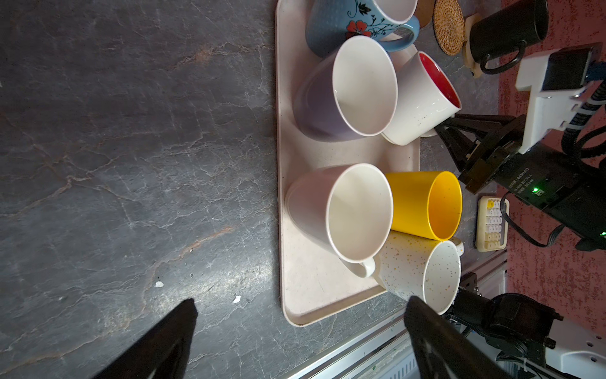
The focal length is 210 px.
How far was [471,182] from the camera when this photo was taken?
0.881 ft

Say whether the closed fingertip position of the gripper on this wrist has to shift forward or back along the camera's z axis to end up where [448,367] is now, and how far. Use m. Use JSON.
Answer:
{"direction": "back", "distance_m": 0.026}

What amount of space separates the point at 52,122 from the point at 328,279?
12.38 inches

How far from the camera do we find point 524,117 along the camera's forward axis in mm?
259

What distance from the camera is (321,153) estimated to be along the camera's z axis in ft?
0.934

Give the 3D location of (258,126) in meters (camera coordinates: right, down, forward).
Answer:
(-0.048, -0.066, 0.244)

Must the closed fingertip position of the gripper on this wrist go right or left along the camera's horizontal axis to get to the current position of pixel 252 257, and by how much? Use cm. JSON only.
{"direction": "left", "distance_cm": 5.5}

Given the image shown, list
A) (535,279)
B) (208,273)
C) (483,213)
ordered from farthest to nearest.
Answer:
(535,279)
(483,213)
(208,273)

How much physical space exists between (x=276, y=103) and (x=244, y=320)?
239 mm

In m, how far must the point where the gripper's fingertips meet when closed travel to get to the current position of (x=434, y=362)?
0.053

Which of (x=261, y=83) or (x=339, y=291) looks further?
(x=339, y=291)

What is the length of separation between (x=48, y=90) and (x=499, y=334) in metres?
0.651

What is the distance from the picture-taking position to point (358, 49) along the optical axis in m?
0.209

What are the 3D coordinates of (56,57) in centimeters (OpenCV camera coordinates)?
(-18.8, -9.5, 16.3)

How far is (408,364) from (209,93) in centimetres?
53.4

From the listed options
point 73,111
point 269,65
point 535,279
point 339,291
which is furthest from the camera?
point 535,279

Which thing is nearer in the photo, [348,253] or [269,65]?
[348,253]

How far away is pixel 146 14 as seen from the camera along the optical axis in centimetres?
19.0

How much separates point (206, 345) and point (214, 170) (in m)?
0.174

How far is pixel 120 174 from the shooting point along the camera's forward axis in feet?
0.607

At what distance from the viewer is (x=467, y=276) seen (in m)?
0.498

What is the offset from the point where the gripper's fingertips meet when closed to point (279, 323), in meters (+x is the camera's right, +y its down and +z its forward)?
(-0.027, 0.109, 0.172)

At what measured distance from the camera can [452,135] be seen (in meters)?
0.308

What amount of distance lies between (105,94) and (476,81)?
678 millimetres

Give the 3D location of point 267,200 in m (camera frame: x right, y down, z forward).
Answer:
(-0.039, 0.014, 0.253)

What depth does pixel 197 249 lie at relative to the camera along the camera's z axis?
0.714 feet
